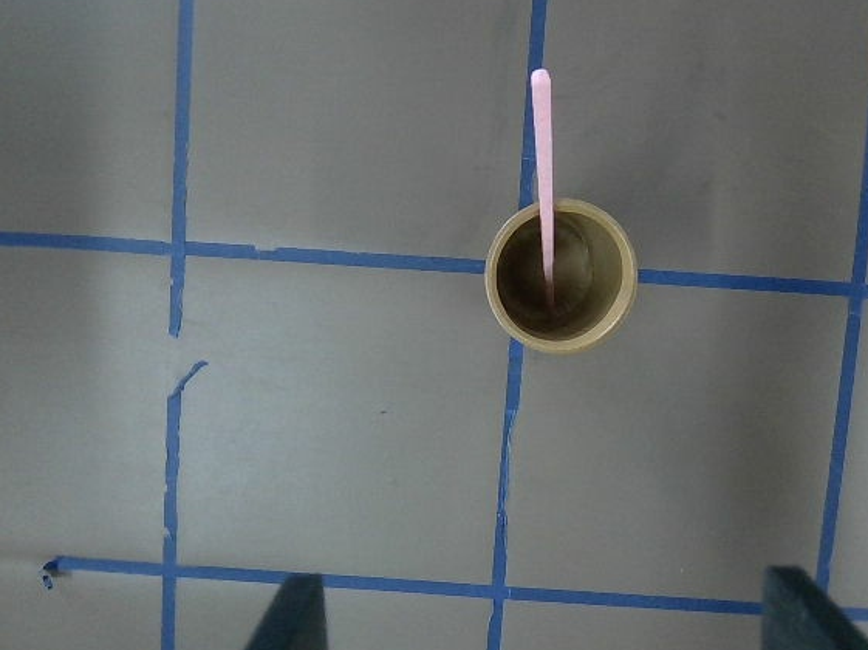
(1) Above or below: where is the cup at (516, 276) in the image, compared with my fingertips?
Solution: above
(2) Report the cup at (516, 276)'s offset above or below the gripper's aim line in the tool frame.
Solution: up 5.5 centimeters
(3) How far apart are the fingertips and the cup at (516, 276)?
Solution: 35.0 centimeters
